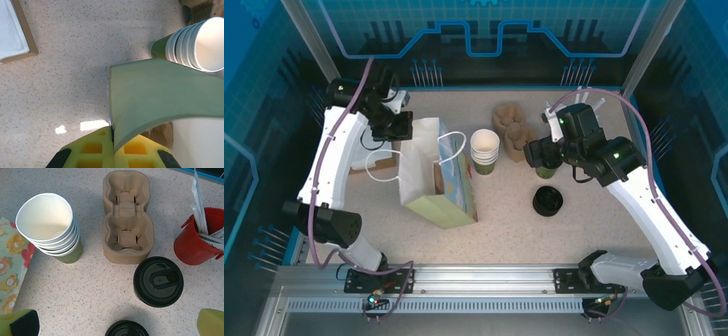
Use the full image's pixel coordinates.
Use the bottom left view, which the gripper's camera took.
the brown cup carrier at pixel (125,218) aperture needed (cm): 9.4
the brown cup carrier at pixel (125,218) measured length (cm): 22.1
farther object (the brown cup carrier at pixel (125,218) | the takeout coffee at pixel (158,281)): brown cup carrier
